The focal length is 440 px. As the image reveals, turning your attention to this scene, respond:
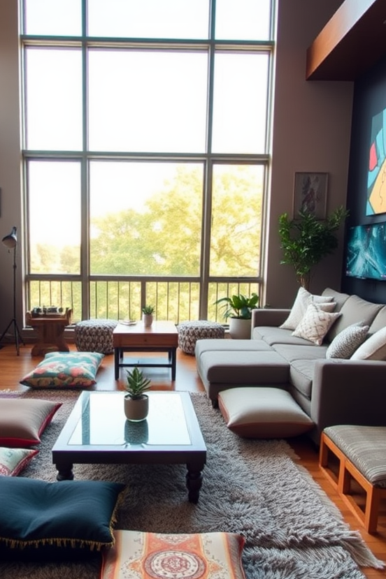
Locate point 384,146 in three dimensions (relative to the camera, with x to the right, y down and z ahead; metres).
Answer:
(1.86, -1.40, 4.67)

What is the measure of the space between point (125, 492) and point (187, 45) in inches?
213

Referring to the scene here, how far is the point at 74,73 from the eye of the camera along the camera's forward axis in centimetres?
564

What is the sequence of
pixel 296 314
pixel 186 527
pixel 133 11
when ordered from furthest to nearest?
pixel 133 11
pixel 296 314
pixel 186 527

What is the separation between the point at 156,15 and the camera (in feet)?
18.5

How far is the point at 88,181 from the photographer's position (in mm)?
5716

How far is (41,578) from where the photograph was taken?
1.54 metres

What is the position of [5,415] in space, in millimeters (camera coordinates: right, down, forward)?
(-1129, 761, 2531)

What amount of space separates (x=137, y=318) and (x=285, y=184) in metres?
2.59

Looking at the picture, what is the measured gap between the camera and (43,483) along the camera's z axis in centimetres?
185

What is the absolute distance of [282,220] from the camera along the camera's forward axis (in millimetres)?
5627

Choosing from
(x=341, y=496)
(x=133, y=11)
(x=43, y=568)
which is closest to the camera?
(x=43, y=568)

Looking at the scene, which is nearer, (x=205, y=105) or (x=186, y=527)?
(x=186, y=527)

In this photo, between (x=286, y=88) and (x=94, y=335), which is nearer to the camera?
(x=94, y=335)

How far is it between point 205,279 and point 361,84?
2.93 metres

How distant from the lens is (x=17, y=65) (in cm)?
545

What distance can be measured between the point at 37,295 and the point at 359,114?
4603 mm

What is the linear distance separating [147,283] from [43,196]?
177 cm

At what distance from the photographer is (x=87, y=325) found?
493 cm

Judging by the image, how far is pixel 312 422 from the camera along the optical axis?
2.79m

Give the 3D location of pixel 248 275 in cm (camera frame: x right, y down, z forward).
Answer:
(72, -17, 604)

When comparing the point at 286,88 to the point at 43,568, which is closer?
the point at 43,568

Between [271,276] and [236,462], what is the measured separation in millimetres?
3695
